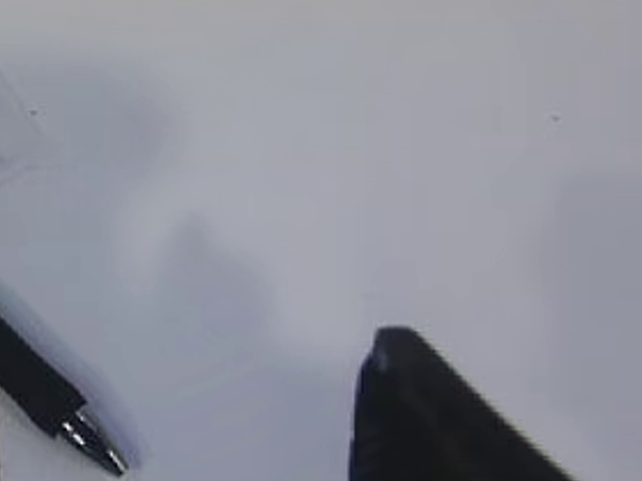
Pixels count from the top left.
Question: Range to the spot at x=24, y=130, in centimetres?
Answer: 27.1 centimetres

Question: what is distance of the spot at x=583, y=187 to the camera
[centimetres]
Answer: 28.4 centimetres

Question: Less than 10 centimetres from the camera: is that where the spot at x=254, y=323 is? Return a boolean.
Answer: False

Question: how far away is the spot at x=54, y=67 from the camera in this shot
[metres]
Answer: 0.276 metres

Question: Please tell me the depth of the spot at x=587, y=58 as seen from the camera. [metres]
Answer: 0.294 metres

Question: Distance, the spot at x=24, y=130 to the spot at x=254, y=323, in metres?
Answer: 0.074 metres

